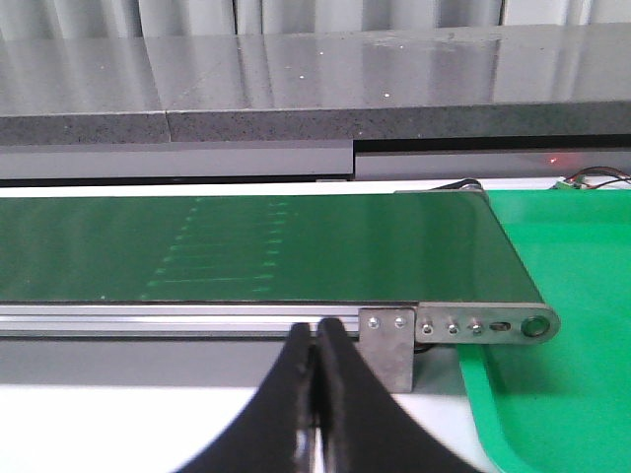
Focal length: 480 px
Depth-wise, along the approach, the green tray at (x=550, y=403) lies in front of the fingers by 147 millimeters.
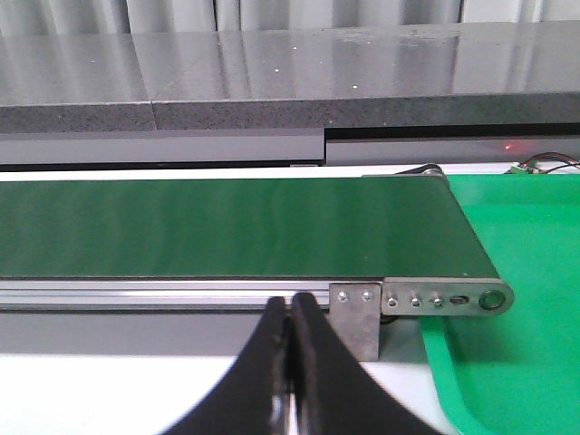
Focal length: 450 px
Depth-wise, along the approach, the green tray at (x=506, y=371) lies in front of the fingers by 147 millimeters.
